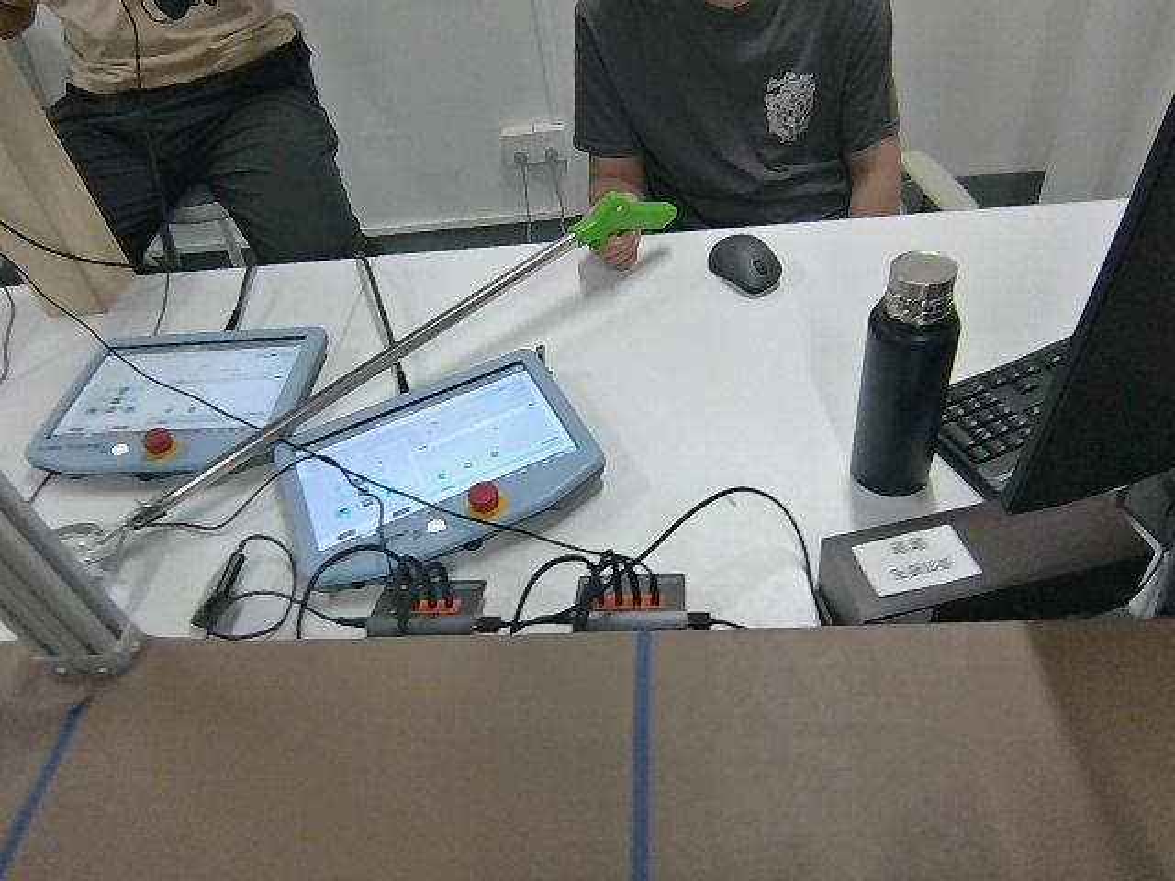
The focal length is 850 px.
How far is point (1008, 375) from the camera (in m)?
0.858
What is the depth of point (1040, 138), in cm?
225.8
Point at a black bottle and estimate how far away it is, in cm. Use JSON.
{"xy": [911, 340], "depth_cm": 65.0}
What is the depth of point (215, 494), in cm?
86.9
